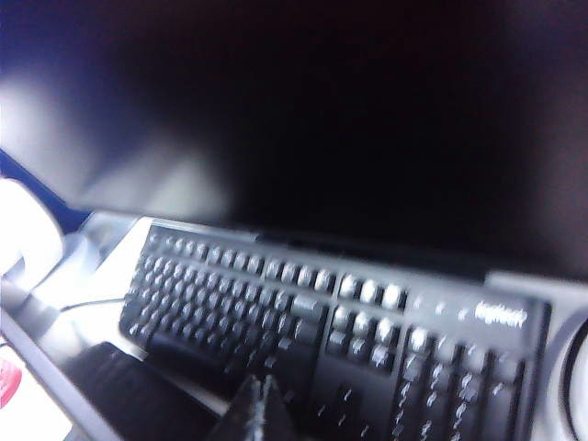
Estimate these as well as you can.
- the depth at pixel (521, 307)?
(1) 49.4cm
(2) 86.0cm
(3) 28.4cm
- (3)
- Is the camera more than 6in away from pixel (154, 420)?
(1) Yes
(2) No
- (1)
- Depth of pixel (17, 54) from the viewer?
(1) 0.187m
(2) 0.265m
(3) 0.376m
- (2)
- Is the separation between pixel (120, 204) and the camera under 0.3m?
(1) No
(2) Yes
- (1)
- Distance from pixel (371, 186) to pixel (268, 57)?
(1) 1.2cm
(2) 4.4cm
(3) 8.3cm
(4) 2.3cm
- (3)
